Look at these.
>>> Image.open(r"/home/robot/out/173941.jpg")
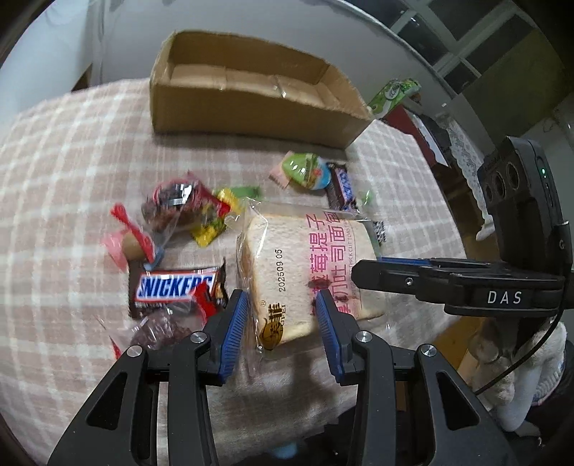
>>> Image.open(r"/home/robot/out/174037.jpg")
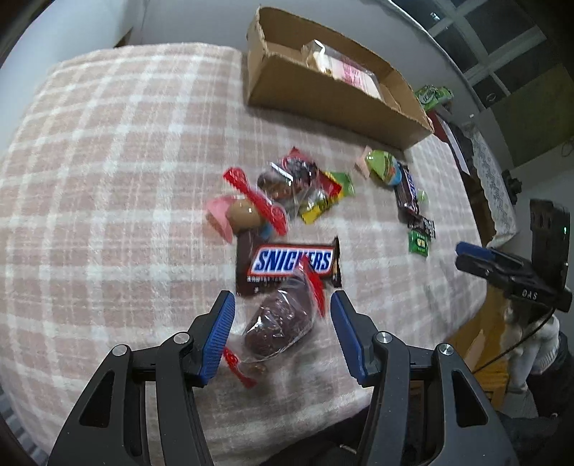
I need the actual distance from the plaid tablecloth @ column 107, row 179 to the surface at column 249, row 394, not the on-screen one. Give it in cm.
About 18.3 cm.

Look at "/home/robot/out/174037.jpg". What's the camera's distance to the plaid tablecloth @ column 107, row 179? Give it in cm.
About 11.9 cm.

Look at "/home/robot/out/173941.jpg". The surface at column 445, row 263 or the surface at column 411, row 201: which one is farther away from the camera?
The surface at column 411, row 201.

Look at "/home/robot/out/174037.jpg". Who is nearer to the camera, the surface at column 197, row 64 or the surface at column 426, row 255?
The surface at column 197, row 64.

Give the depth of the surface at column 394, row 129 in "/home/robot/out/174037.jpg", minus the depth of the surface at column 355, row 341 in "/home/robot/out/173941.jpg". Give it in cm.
15.4 cm.

